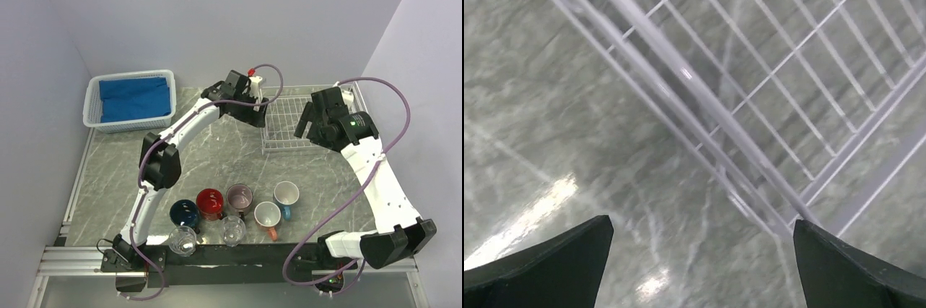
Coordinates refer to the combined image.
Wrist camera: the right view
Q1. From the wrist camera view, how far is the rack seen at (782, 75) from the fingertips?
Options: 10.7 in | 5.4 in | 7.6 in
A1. 7.6 in

